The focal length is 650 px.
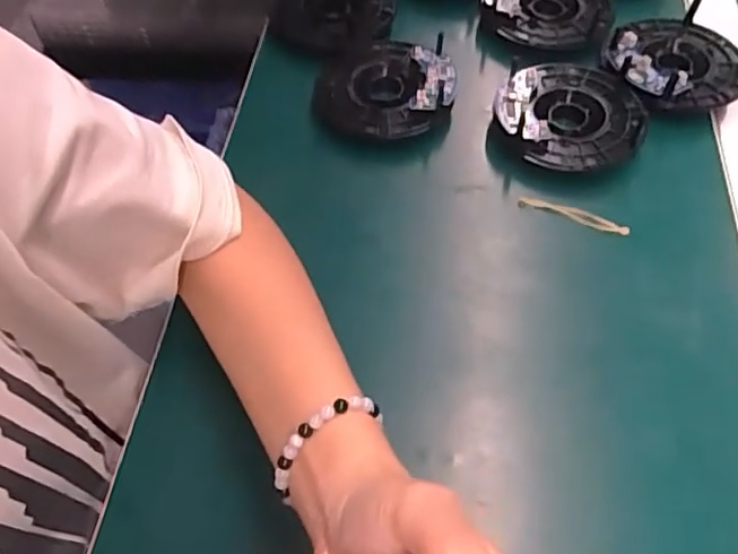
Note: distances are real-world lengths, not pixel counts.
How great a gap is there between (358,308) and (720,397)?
202 mm

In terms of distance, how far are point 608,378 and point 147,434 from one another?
0.257 metres

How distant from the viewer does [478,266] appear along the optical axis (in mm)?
409

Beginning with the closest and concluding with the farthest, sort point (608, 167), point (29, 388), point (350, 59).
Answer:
point (29, 388) < point (608, 167) < point (350, 59)

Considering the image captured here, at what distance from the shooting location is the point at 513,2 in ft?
1.706

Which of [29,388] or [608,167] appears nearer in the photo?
[29,388]

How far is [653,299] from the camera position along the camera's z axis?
0.393m

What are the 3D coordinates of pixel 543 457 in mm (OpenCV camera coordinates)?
(91, 94, 342)

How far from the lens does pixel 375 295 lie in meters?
0.382

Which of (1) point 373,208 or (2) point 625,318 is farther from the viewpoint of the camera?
(1) point 373,208

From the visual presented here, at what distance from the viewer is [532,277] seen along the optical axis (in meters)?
0.404

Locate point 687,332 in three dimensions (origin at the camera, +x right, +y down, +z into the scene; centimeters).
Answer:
(18.4, 3.2, 38.3)

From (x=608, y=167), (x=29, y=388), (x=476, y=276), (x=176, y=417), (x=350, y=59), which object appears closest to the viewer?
(x=29, y=388)

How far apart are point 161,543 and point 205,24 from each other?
3.322ft

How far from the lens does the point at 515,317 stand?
0.386 m

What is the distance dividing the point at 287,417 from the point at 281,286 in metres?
0.066

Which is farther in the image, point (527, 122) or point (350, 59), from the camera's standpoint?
point (350, 59)

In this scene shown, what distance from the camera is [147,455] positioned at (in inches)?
13.75

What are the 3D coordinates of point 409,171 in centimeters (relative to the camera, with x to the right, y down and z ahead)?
(2.8, -7.4, 45.6)

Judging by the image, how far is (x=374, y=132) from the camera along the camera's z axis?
0.456 meters

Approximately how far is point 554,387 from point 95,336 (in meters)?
0.243

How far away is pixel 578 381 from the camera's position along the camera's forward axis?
366 mm

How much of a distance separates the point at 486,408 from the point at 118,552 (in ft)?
0.685
